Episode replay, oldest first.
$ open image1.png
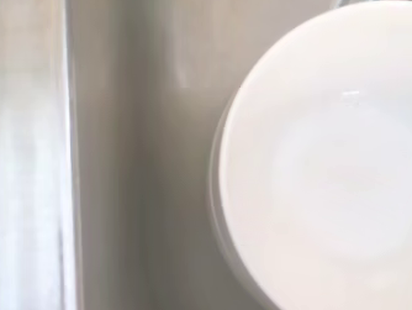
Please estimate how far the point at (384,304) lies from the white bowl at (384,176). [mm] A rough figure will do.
57 mm

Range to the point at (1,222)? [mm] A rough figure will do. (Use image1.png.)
219 mm

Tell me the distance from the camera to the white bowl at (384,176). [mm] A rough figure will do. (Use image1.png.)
342 mm

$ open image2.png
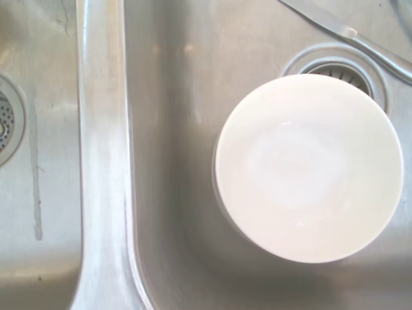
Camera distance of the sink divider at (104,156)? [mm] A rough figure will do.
220 mm

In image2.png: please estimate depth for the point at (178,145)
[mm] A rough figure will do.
434 mm

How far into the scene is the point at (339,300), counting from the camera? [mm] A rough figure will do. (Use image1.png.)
327 mm

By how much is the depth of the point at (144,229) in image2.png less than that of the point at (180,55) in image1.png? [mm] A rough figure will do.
205 mm

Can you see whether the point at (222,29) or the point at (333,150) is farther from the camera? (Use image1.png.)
the point at (222,29)

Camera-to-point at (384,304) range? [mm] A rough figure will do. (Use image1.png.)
328 mm

